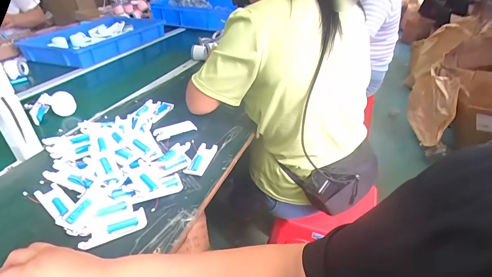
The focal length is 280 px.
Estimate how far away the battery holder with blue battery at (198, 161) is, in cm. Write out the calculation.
Edges: (213, 144), (193, 175)
Real span ≈ 8.1 cm
Span in the image = √((213 − 193)² + (175 − 144)²) = 37 px
Distance = focal length × real span ÷ span in the image = 280 × 8.1 ÷ 37 = 61.3 cm
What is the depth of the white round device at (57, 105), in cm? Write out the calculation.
Edges: (29, 113), (74, 99)
Real span ≈ 13.2 cm
Span in the image = √((74 − 29)² + (113 − 99)²) = 47 px
Distance = focal length × real span ÷ span in the image = 280 × 13.2 ÷ 47 = 78.6 cm
